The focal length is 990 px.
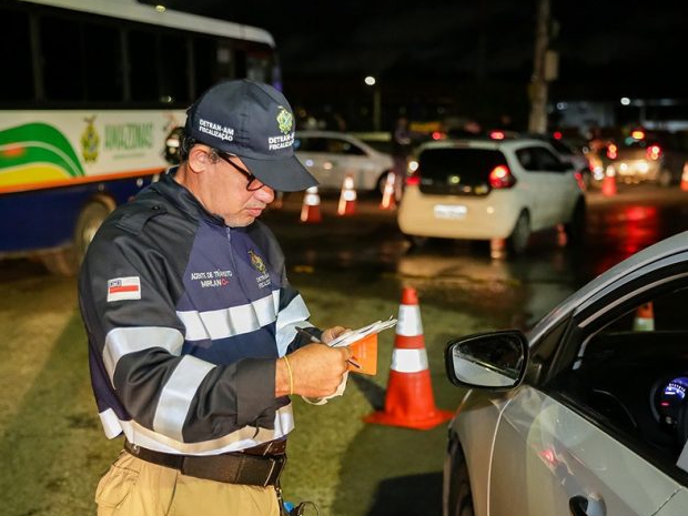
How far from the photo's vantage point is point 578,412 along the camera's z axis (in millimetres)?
2863

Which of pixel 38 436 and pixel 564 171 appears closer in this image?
pixel 38 436

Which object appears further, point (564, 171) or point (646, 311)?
point (564, 171)

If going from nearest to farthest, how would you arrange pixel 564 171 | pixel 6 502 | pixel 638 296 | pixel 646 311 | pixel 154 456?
pixel 154 456 → pixel 638 296 → pixel 6 502 → pixel 646 311 → pixel 564 171

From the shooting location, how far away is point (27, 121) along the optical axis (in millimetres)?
10438

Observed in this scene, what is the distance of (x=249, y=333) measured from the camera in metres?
2.49

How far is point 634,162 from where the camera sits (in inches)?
1040

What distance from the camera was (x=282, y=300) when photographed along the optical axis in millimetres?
2814

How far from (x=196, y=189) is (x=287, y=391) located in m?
0.61

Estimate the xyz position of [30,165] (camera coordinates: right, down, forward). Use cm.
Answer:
(-331, -97, 1042)

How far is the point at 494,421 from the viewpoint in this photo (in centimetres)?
336

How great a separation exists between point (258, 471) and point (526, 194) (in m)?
11.6

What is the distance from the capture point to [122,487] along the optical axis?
2445 mm

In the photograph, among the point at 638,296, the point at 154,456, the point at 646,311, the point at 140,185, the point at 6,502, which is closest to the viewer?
the point at 154,456

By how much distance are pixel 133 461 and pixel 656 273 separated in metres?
1.48

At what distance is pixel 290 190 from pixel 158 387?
24.0 inches

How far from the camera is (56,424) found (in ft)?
20.2

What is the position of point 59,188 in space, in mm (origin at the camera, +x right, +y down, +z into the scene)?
(-3131, -769, 10868)

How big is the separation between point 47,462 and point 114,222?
3.55m

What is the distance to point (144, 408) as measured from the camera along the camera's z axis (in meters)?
2.17

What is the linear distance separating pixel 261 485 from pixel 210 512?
0.16 m

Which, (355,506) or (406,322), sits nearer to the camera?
(355,506)

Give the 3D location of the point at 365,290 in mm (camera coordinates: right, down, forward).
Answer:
(234, 347, 10664)
